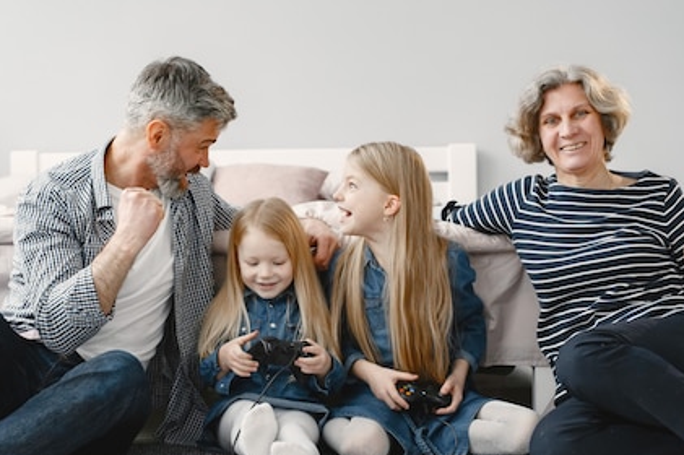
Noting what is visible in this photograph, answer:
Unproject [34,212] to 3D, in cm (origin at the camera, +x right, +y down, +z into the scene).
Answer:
(-58, -3, 185)

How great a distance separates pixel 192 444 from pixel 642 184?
105cm

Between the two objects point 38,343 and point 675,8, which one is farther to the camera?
point 675,8

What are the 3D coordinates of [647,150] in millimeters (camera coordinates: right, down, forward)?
(1266, -319, 4128)

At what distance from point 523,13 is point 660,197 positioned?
7.44 feet

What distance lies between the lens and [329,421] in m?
1.90

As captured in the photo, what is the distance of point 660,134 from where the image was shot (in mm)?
4132

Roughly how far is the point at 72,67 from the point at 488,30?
5.59ft

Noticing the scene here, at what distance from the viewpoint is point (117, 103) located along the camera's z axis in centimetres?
399

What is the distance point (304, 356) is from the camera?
187cm

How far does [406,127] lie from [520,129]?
1.99 metres

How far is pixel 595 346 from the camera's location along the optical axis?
1.73m

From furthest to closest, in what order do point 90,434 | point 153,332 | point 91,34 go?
point 91,34 > point 153,332 > point 90,434

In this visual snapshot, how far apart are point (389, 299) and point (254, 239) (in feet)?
0.98

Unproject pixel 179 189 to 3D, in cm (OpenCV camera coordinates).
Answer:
(-32, -8, 195)

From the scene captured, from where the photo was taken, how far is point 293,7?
4.06 m

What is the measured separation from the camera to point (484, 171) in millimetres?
4080

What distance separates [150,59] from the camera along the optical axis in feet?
13.2

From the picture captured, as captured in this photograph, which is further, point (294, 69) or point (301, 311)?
point (294, 69)

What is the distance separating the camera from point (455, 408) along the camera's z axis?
6.30 ft

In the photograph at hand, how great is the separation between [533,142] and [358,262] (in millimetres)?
454

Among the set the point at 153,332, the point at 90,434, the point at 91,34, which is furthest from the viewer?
the point at 91,34

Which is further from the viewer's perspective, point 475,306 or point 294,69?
point 294,69
